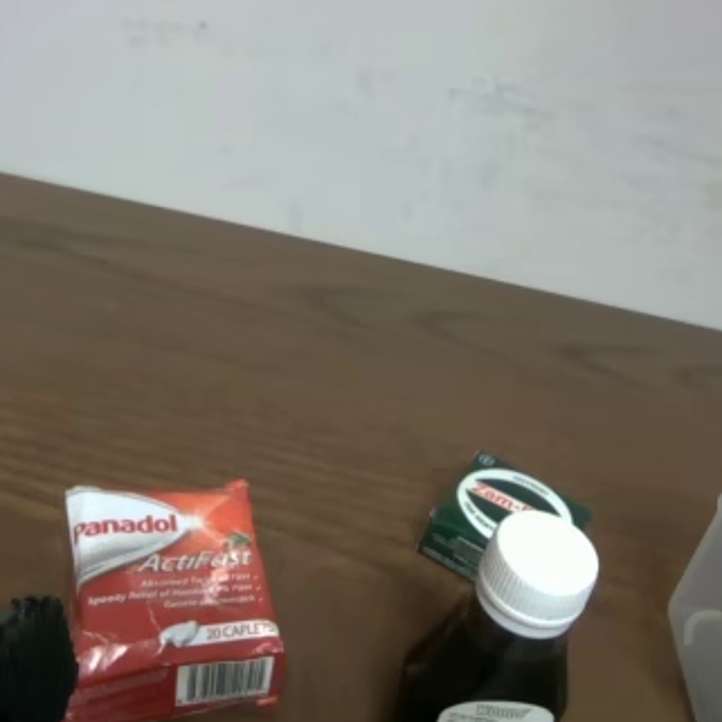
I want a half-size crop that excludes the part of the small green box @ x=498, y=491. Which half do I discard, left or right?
right

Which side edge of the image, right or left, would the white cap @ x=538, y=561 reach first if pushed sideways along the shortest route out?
right

